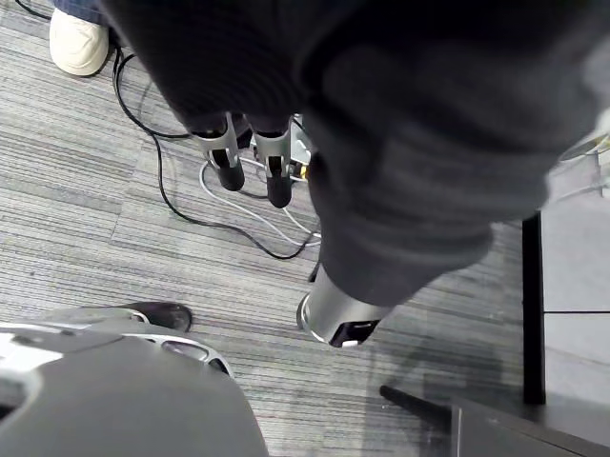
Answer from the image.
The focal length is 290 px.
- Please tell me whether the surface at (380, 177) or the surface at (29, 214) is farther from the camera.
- The surface at (29, 214).
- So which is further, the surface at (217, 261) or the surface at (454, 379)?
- The surface at (454, 379).
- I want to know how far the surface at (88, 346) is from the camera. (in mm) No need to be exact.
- About 159 mm.
